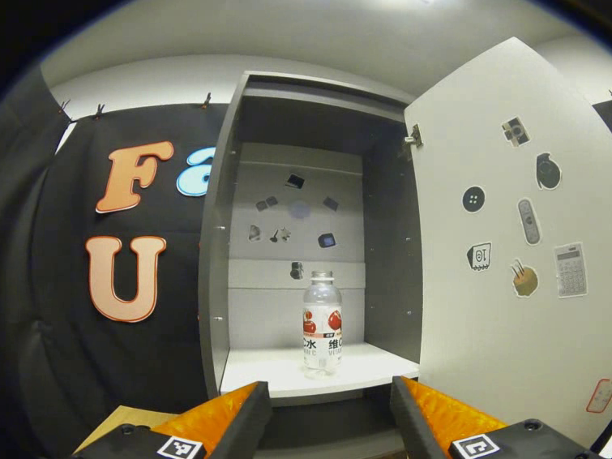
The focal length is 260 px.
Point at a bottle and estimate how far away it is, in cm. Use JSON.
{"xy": [322, 323], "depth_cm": 38.5}
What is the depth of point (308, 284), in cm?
64.9
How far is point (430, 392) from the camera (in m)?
0.117
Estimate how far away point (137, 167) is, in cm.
67.0
